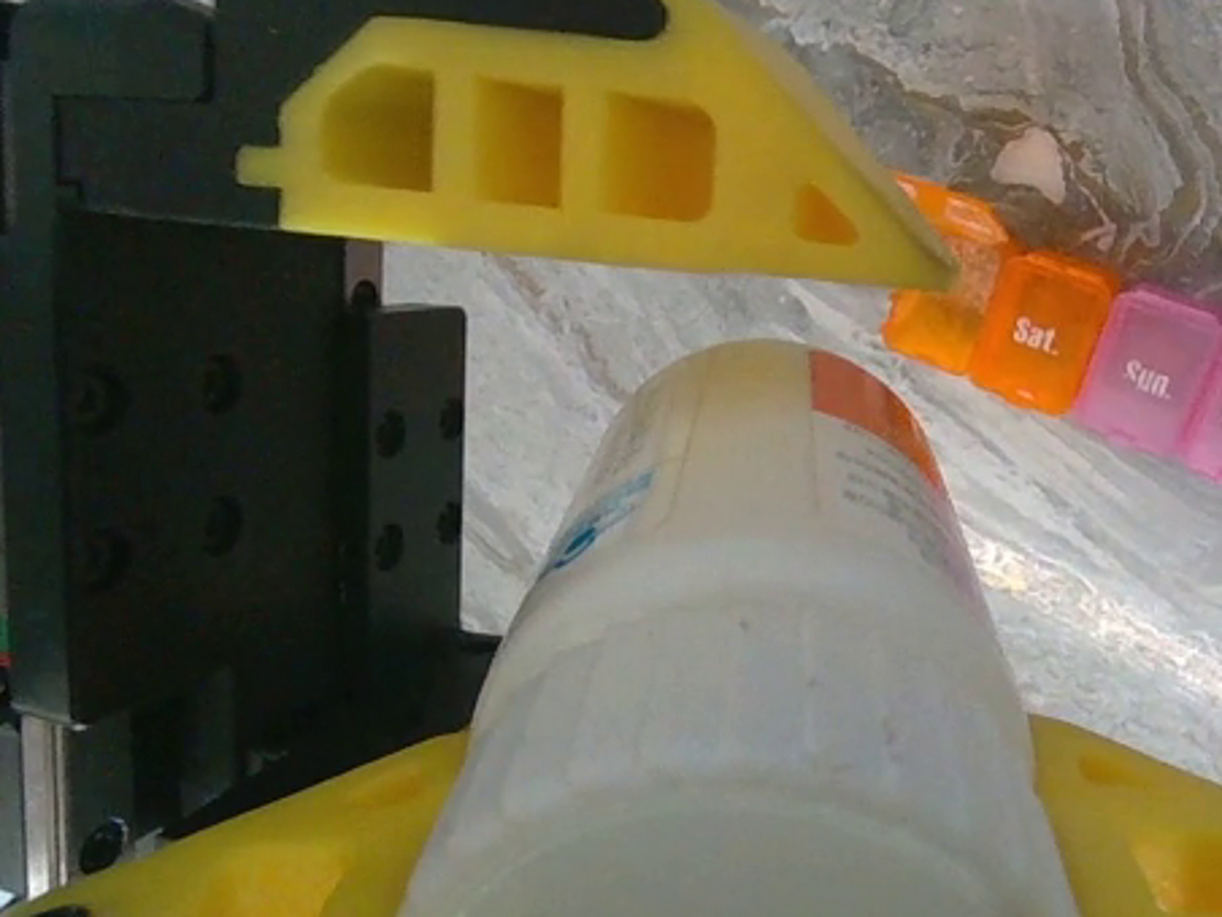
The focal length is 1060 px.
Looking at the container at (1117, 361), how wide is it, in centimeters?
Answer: roughly 2.7 centimeters
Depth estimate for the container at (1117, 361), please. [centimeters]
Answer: roughly 27.2 centimeters
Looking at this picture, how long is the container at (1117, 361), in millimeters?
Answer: roughly 40 millimeters
